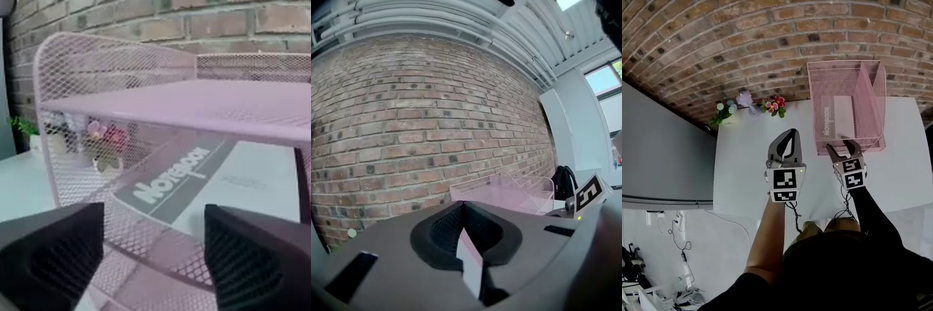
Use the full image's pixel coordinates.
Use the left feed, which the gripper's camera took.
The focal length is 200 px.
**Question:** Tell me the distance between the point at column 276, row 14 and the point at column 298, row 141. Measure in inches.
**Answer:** I get 13.3 inches.

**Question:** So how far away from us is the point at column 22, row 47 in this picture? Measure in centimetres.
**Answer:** I'd estimate 61.9 centimetres.

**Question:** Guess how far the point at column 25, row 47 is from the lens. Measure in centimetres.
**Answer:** Maybe 61.0 centimetres.

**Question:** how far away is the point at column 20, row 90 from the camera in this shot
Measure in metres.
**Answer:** Close to 0.726 metres.

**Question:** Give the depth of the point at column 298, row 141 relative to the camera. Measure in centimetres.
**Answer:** I'd estimate 5.0 centimetres.

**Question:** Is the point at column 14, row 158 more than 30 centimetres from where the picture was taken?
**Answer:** yes

